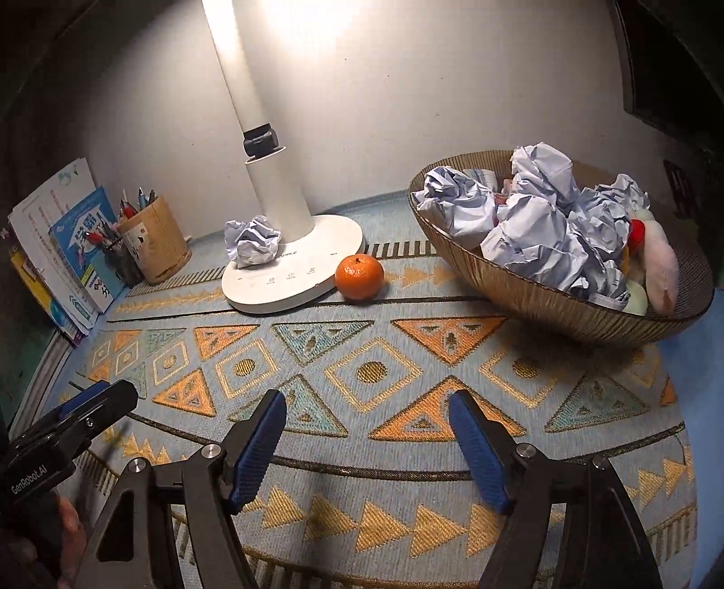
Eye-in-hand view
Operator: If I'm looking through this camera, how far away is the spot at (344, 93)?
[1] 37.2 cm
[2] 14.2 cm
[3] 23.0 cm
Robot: 3
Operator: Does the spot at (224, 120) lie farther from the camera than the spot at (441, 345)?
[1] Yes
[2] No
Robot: 1
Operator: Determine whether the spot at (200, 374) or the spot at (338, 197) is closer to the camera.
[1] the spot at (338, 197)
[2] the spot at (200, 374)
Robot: 2
